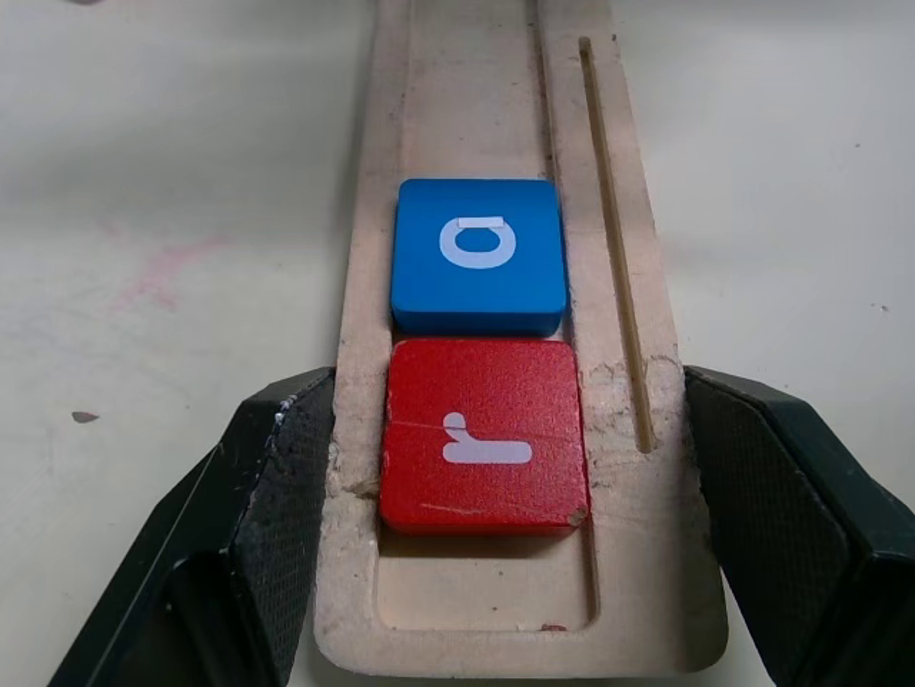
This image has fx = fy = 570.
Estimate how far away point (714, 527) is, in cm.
8.6
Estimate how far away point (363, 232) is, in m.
0.109
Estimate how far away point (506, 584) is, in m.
0.085
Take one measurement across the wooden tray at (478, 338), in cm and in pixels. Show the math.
True span ≈ 5.9 cm
Edges: (340, 338), (675, 338)
Span in the image = 675 - 340 = 335 px
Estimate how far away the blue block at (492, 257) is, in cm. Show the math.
True span ≈ 3.0 cm
Edges: (394, 256), (563, 258)
Span in the image = sqrt((563 - 394)^2 + (258 - 256)^2) = 169 px
Depth = focal length * true span / span in the image = 570 * 3.0 / 169 = 10.1 cm
